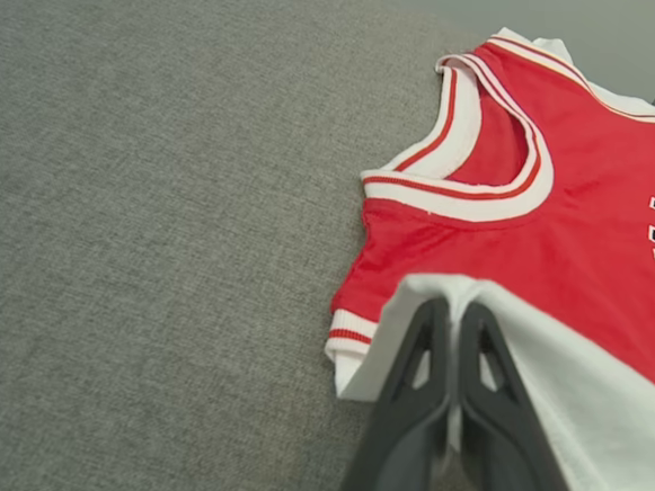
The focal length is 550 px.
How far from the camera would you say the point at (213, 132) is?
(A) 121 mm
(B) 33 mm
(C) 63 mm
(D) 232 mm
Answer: (D) 232 mm
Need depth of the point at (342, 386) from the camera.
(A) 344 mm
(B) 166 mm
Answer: (B) 166 mm
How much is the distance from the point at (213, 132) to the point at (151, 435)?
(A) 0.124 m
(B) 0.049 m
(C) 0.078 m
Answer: (A) 0.124 m
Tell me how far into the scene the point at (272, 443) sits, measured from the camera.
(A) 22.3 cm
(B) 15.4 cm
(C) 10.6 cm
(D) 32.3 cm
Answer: (B) 15.4 cm
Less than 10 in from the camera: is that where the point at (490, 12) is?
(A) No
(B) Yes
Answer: (A) No
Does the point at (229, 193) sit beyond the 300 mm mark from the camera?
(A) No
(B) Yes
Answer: (A) No
